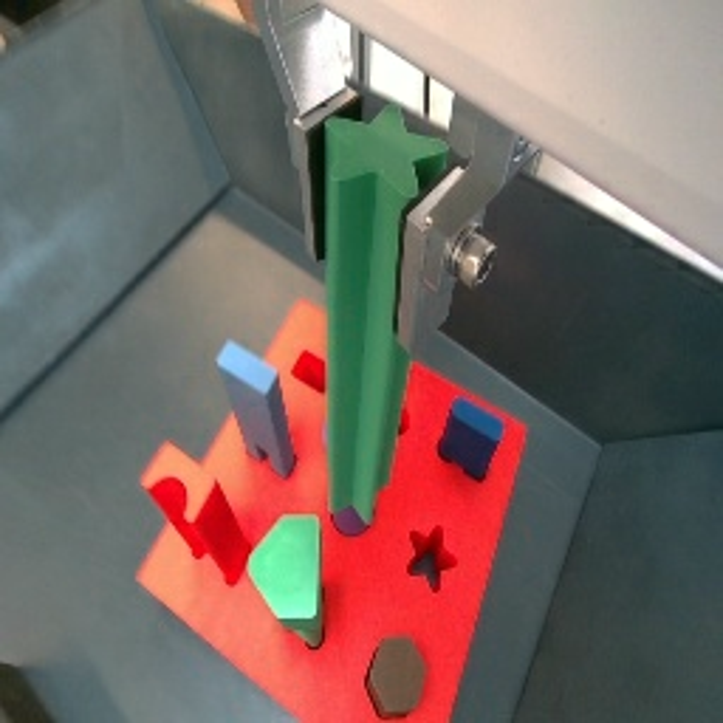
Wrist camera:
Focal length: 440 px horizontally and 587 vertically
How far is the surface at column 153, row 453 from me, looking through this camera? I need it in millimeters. 422 mm.
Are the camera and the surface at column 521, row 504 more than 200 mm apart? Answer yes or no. Yes.
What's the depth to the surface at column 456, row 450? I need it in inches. 13.7 in.
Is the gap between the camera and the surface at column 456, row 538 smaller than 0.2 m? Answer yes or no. No.
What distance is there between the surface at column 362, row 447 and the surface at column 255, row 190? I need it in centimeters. 43.3 cm.
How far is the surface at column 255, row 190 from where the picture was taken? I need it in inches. 22.1 in.
